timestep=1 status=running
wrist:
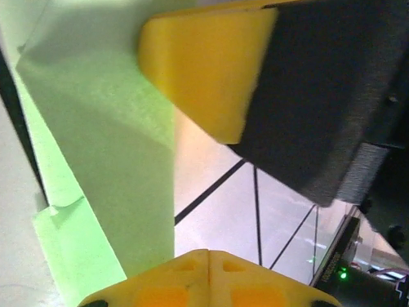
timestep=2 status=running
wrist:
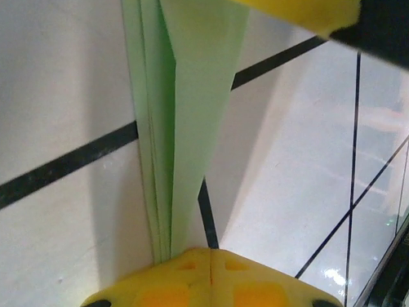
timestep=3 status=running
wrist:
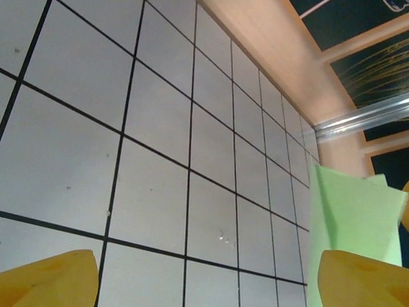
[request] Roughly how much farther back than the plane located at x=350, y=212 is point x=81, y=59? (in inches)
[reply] 3.0
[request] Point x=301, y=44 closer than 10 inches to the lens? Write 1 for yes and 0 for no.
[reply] 0
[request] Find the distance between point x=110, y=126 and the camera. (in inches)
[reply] 11.9
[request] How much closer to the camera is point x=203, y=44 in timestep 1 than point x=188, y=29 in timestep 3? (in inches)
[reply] 15.4
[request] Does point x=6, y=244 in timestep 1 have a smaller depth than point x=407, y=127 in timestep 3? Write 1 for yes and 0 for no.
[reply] 1
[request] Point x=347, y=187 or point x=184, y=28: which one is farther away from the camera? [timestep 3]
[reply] point x=184, y=28
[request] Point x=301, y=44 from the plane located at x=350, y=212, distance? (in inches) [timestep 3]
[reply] 19.8
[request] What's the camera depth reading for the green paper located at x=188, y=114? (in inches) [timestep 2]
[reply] 3.0
